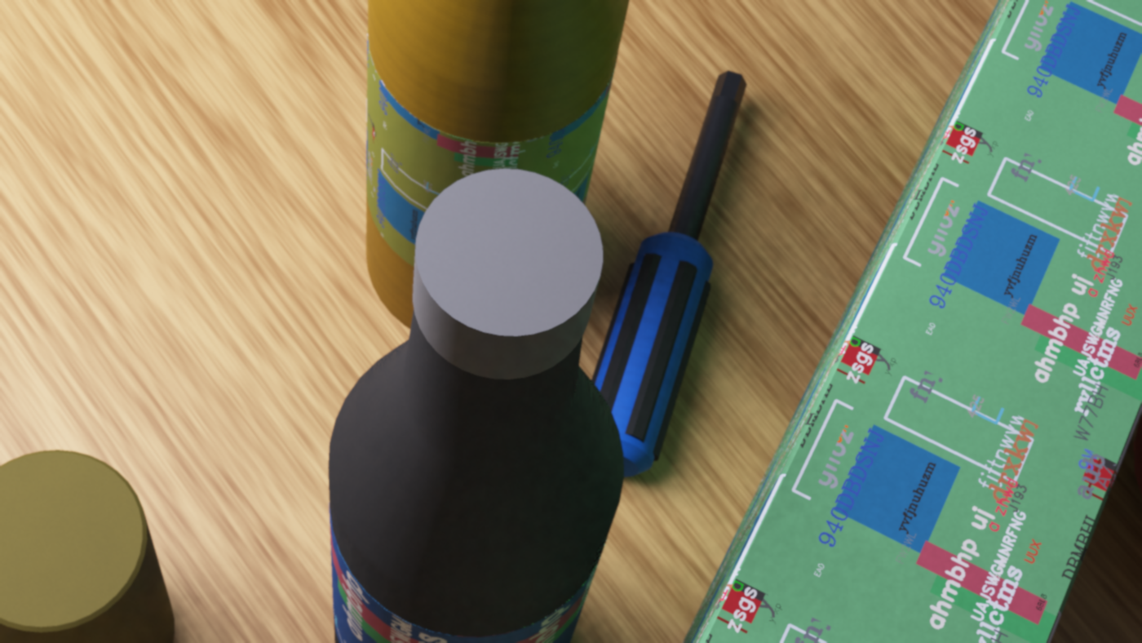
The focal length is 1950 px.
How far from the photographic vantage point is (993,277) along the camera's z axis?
36.4 cm

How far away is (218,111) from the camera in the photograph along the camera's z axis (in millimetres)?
582

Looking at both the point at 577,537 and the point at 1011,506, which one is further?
the point at 577,537

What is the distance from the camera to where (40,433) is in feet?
1.749

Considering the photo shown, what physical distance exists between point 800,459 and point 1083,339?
6.0cm

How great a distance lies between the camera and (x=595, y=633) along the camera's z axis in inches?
20.65

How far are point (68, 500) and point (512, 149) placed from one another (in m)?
0.130

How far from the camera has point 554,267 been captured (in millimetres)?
311

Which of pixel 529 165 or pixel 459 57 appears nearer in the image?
pixel 459 57

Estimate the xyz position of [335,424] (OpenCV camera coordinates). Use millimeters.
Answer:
(-48, 21, 394)

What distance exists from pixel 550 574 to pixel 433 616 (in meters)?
0.028

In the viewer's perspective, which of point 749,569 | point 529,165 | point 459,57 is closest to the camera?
point 749,569

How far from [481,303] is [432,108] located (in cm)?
14.8

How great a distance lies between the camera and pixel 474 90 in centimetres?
43.4

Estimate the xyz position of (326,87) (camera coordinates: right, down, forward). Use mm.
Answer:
(-74, -71, 589)

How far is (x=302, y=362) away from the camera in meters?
0.550

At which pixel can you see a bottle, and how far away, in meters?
(480, 432), 0.341 meters

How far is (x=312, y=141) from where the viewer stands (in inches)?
22.85
